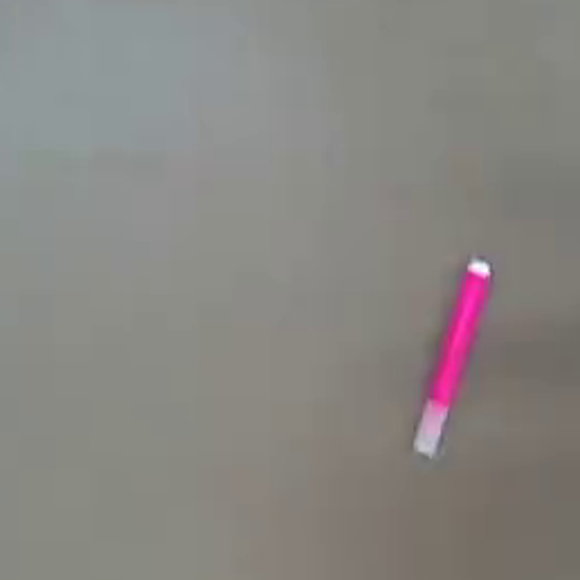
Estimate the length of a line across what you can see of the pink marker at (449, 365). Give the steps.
Physical size ≈ 13.7 cm
Edges: (421, 455), (483, 260)
Size in pixels = √((483 − 421)² + (455 − 260)²) = 205 px
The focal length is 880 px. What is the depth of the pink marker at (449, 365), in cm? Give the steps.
Distance from the camera = focal length × physical size ÷ size in pixels = 880 × 13.7 ÷ 205 = 58.8 cm
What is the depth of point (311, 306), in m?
0.571
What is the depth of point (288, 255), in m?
0.562
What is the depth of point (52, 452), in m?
0.594
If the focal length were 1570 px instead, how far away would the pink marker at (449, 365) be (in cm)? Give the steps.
Distance from the camera = focal length × physical size ÷ size in pixels = 1570 × 13.7 ÷ 205 = 104.9 cm
